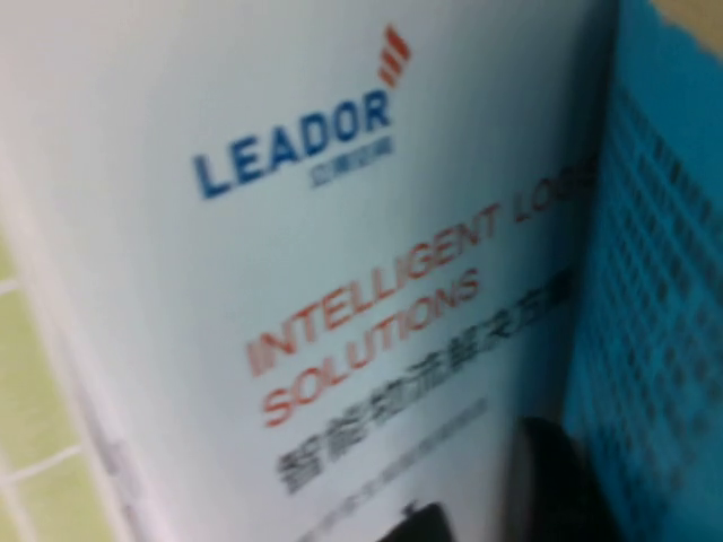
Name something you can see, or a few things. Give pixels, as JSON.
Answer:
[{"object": "white brochure", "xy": [284, 261]}]

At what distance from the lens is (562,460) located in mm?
96

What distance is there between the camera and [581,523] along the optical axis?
8.0 cm

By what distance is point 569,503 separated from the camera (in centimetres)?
8.5

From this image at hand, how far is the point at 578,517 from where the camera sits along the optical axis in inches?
3.21
